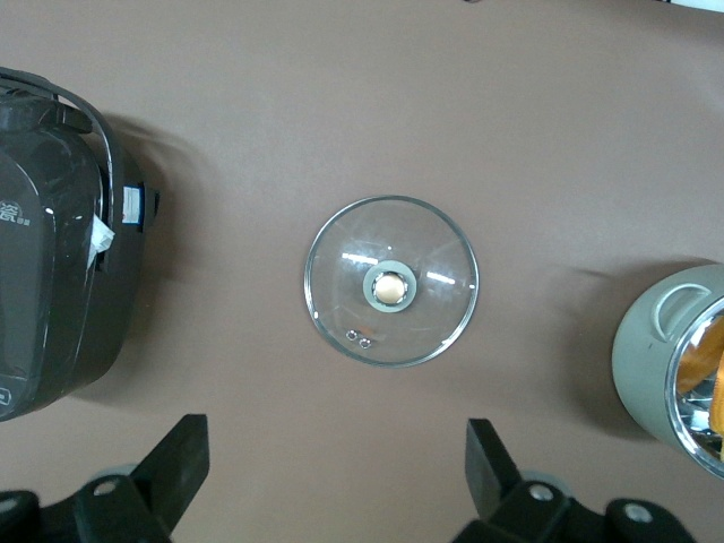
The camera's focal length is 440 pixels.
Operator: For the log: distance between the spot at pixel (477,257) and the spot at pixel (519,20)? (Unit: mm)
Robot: 316
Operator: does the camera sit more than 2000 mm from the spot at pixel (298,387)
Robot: No
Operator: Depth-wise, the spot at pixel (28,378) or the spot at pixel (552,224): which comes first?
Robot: spot at pixel (28,378)
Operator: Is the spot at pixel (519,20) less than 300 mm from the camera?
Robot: No
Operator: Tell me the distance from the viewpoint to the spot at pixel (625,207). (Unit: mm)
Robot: 587
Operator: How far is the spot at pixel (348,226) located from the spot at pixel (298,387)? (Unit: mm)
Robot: 243
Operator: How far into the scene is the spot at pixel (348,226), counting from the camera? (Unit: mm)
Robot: 609
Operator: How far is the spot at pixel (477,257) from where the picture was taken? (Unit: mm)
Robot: 605
